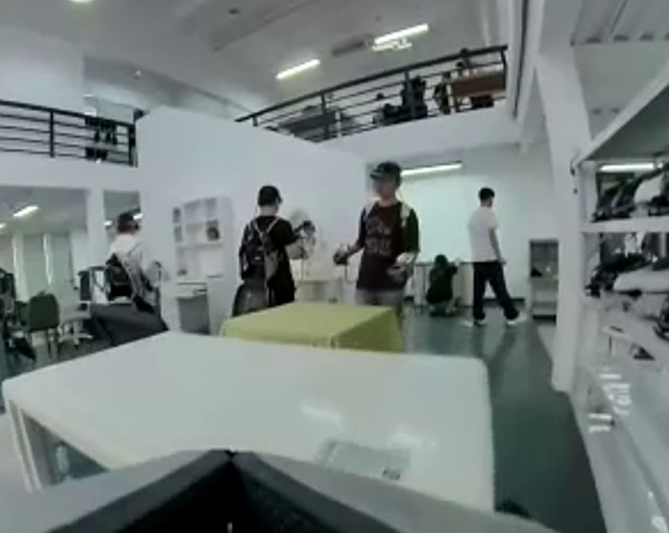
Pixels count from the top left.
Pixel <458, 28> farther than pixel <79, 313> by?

around 5.9 feet

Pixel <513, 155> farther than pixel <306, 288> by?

around 3.6 feet

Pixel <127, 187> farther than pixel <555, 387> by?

around 7.9 feet

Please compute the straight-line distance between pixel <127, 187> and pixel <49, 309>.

around 8.8 feet

